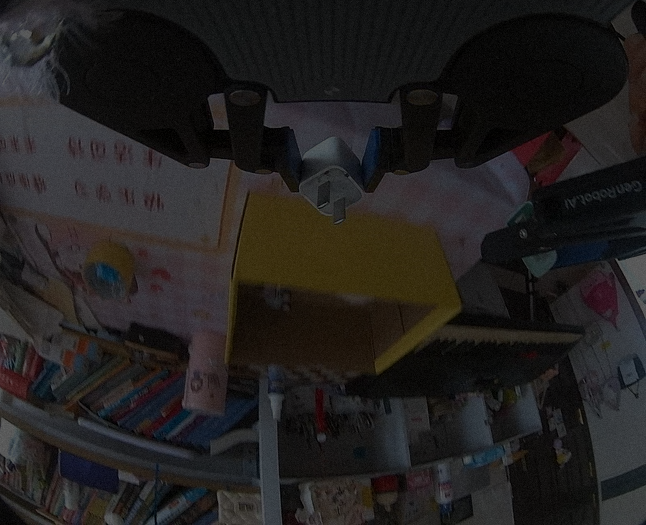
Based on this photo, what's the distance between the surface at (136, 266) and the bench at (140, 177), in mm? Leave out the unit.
181

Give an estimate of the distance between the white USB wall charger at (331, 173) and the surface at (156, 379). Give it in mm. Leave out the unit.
743

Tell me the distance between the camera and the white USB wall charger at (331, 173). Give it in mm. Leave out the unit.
122

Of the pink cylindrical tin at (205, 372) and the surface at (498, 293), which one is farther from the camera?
surface at (498, 293)

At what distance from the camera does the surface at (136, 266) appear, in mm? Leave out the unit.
393

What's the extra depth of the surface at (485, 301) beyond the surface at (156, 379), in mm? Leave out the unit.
673

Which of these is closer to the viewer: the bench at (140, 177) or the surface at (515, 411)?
bench at (140, 177)

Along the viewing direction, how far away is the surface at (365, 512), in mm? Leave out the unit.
557

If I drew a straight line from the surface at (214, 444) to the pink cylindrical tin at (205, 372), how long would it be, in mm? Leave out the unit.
214

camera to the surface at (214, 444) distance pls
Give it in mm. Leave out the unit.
549

